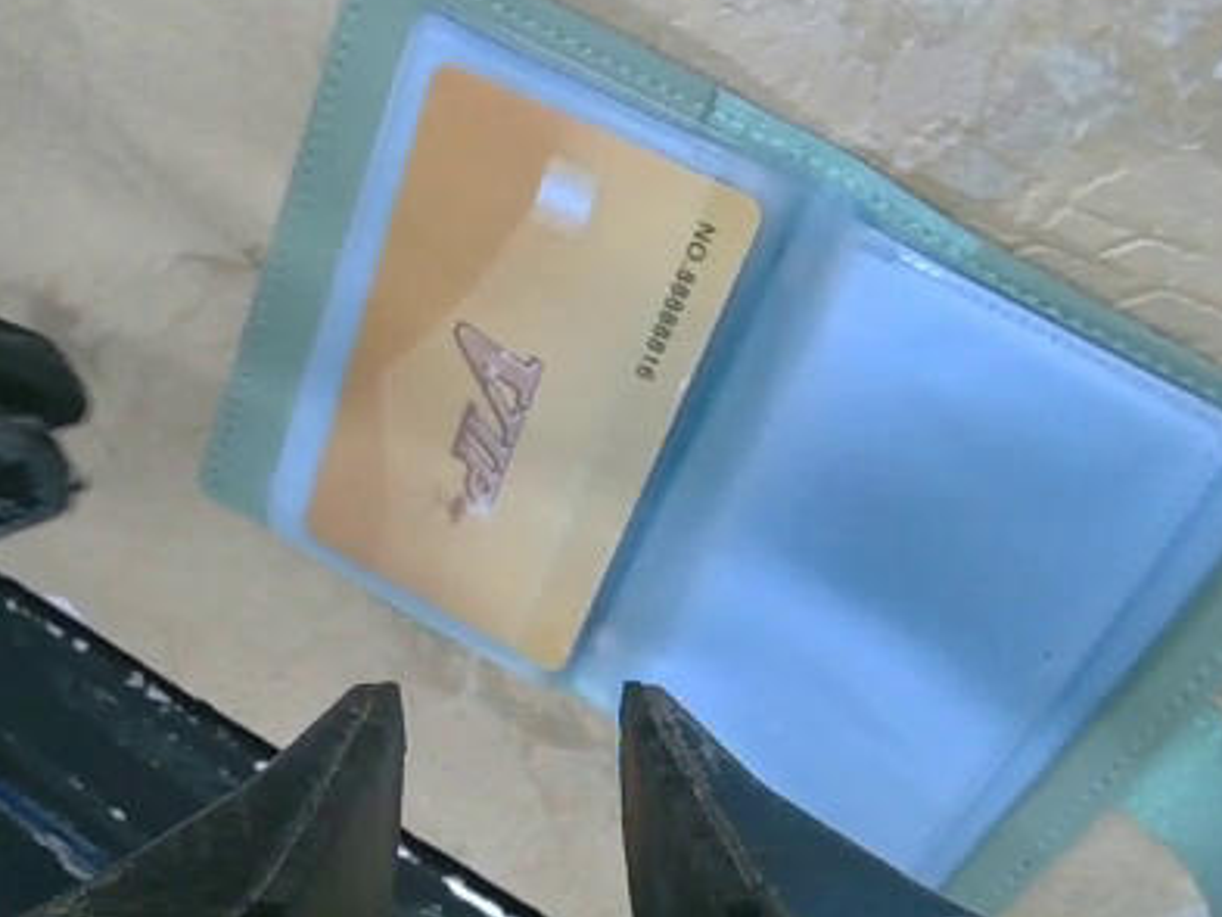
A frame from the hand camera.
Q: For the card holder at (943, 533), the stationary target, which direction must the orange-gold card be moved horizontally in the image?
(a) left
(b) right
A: (b) right
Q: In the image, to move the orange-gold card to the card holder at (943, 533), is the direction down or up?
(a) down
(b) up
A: (a) down
